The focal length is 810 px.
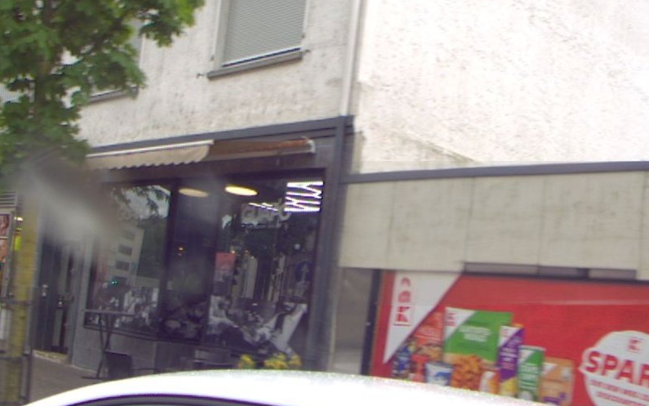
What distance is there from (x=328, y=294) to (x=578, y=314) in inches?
131

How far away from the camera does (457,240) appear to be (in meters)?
8.79

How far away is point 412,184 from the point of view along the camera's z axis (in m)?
9.31

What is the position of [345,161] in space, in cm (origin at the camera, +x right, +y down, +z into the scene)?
(25, -48, 1030)

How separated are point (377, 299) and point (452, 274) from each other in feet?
3.39

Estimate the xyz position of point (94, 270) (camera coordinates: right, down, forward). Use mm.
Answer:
(-4065, 1129, 13953)

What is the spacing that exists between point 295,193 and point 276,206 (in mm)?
3637

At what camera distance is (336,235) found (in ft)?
33.4

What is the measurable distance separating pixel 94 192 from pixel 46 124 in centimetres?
814

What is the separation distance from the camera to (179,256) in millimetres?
15543

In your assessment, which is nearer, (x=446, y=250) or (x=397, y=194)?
(x=446, y=250)

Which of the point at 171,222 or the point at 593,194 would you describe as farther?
the point at 171,222

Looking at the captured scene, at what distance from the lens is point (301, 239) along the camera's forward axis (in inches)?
678

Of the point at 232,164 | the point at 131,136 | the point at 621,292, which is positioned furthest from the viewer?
the point at 131,136

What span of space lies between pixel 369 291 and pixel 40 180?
14.7 feet

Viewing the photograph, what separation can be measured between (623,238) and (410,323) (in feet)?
8.13

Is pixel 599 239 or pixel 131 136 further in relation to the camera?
pixel 131 136

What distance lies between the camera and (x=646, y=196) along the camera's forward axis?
7.45 metres

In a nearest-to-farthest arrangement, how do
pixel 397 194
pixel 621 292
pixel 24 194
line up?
pixel 24 194
pixel 621 292
pixel 397 194

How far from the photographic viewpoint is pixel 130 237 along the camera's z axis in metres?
14.7

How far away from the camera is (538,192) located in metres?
8.24

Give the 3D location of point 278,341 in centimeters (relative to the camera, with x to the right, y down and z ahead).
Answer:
(-61, 176, 1060)

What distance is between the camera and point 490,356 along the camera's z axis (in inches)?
325
